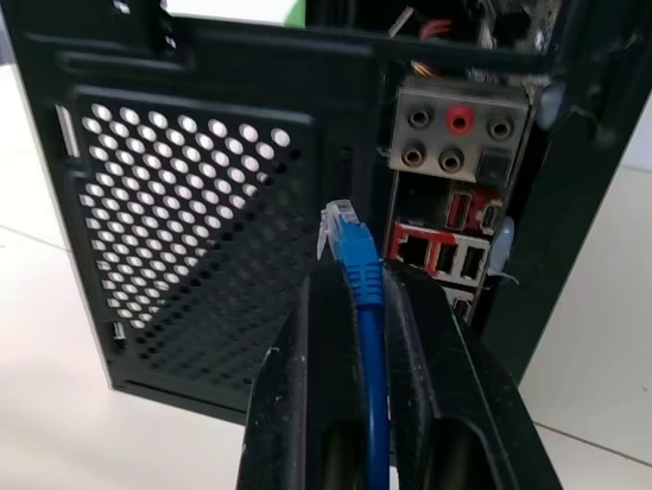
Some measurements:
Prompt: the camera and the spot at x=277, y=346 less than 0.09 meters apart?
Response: Yes.

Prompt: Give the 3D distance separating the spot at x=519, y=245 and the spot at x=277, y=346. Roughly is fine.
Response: Around 0.11 meters.

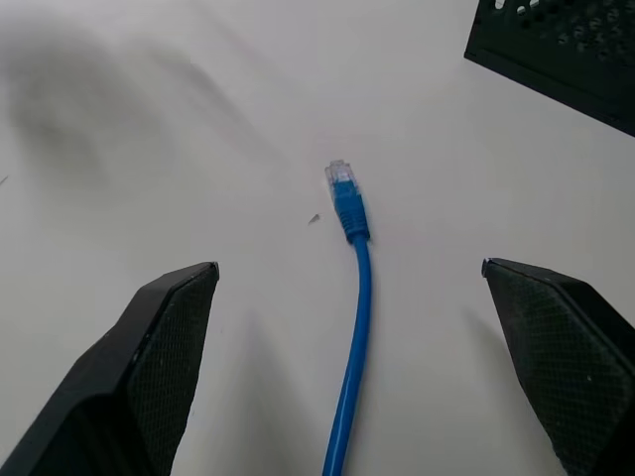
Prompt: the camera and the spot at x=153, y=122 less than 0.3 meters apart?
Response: Yes.

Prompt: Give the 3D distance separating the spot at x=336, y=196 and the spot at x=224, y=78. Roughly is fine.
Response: Around 0.12 meters.

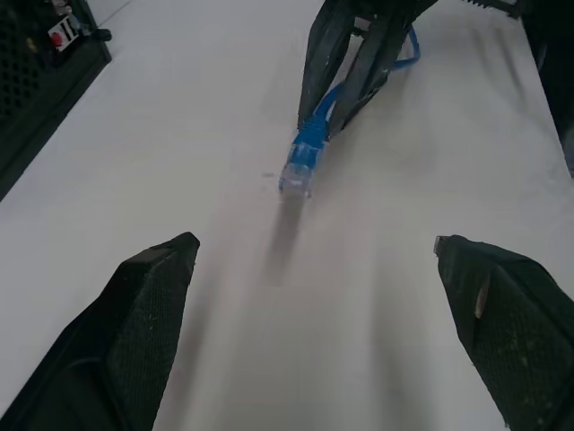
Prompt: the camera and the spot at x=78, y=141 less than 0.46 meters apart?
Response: Yes.

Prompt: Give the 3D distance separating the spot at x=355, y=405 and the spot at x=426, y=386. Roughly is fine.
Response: Around 0.03 meters.

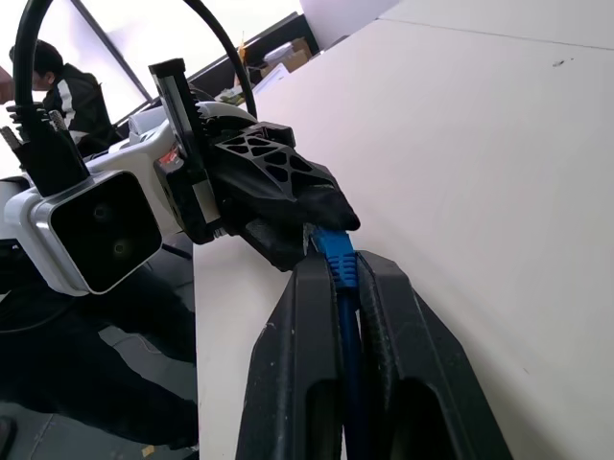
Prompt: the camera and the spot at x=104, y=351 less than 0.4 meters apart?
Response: No.

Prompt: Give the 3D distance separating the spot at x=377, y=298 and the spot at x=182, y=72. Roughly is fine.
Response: Around 0.12 meters.

